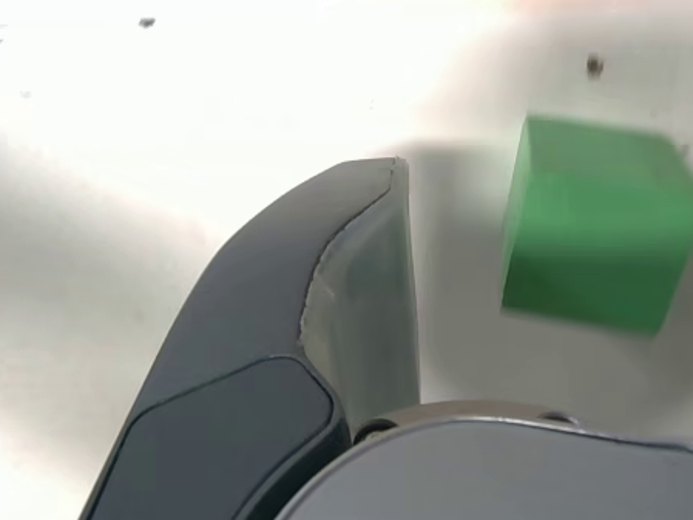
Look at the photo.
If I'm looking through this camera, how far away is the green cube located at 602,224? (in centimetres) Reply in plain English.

The green cube located at 602,224 is at a depth of 12.9 cm.

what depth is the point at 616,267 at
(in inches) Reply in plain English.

From where the picture was taken, the point at 616,267 is about 5.2 in away.

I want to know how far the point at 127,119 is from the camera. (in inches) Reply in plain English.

Seen from the camera, the point at 127,119 lies at a depth of 7.6 in.

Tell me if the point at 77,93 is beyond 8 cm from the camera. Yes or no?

yes

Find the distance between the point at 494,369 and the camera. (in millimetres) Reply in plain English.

The camera sees the point at 494,369 at a depth of 212 mm.

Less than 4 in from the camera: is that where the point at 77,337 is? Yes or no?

no

